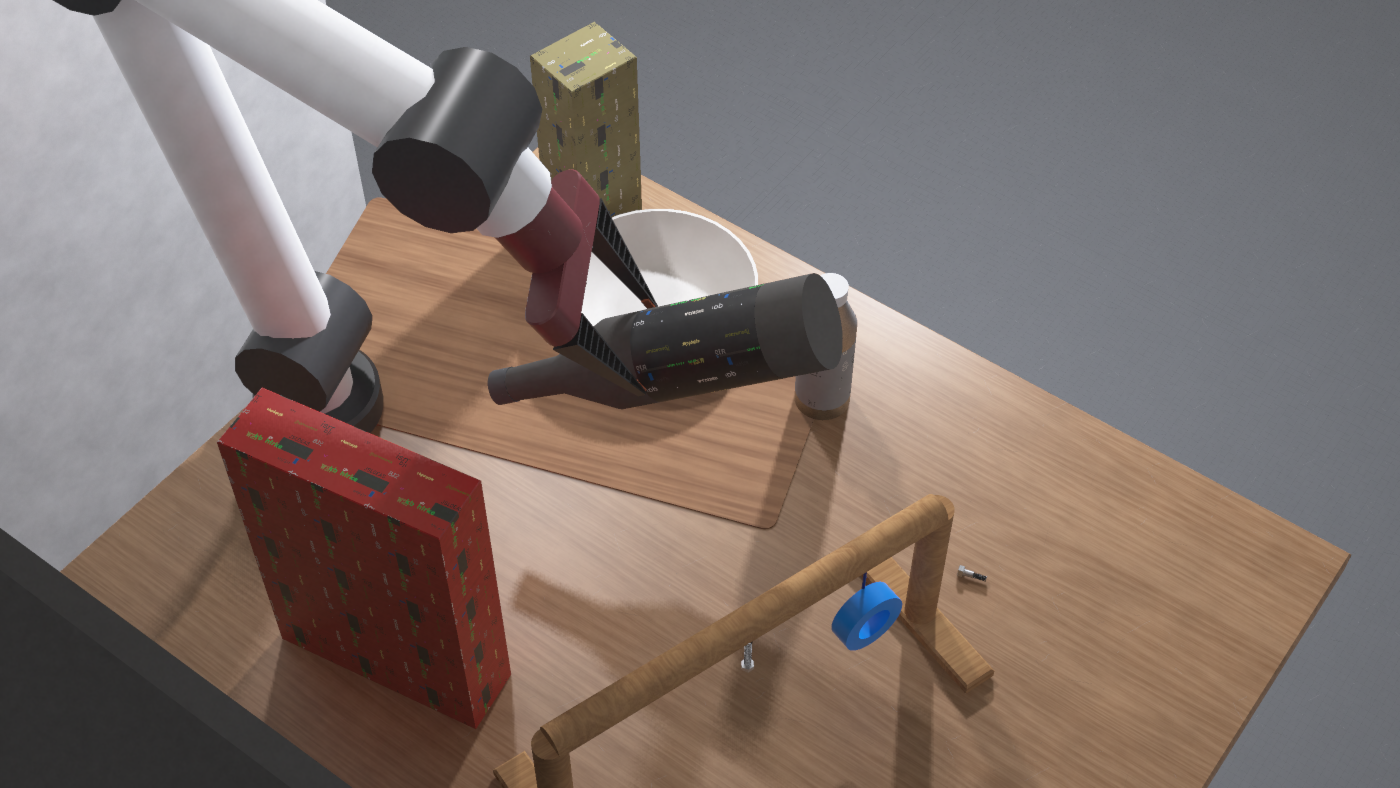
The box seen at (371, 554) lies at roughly 1.41 m from the camera.
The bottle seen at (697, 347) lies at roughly 1.47 m from the camera.
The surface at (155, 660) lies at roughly 1.08 m from the camera.
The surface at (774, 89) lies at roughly 3.23 m from the camera.
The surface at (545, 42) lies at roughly 3.31 m from the camera.
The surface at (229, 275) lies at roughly 1.58 m from the camera.
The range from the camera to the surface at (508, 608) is 1.63 m.
